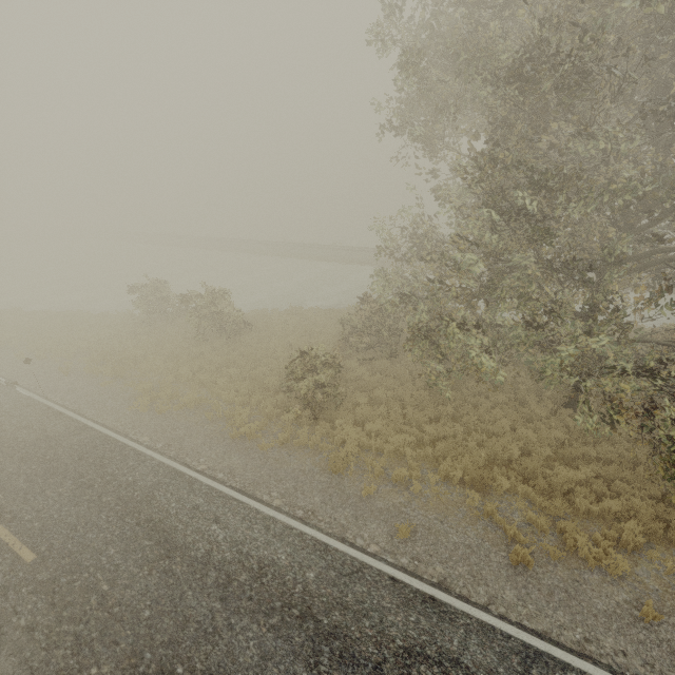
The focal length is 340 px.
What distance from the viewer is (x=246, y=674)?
6082 millimetres

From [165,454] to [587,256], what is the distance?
14810 millimetres

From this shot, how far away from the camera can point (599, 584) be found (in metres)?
7.43

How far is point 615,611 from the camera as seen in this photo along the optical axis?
698cm

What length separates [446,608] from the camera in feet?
22.9

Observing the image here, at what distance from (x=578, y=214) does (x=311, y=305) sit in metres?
17.9

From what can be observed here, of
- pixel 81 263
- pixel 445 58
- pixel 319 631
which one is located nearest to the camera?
pixel 319 631

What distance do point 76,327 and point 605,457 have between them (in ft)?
90.5

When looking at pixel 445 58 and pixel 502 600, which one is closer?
pixel 502 600

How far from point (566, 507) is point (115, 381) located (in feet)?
59.2

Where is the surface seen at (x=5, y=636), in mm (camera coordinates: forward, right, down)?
(6734, -6619, 5966)

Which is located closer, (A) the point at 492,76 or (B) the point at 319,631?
(B) the point at 319,631

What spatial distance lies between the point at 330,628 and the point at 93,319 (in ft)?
77.8

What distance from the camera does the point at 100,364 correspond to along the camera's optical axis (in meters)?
17.5

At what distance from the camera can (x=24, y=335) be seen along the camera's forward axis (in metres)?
21.1

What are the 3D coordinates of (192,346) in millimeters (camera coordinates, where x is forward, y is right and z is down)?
(17906, -7694, 476)

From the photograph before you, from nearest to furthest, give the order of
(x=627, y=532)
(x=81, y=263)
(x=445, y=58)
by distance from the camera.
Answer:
(x=627, y=532) < (x=445, y=58) < (x=81, y=263)

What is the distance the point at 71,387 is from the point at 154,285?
7.39 meters

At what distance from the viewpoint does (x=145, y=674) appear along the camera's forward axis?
6125 mm

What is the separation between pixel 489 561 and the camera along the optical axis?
7953mm

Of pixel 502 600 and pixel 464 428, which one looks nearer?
pixel 502 600

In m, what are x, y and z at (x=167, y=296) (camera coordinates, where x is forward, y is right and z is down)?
(20.72, -10.46, -2.49)
